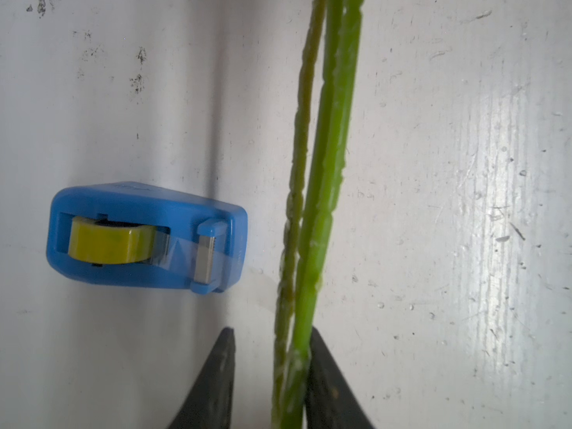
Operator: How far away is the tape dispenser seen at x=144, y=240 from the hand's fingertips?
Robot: approx. 9.6 cm
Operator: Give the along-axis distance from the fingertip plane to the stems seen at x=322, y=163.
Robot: approx. 0.8 cm
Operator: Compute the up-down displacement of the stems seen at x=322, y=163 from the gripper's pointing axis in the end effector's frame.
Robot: 6.0 cm up
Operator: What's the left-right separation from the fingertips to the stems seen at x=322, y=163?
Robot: 1.6 cm to the right
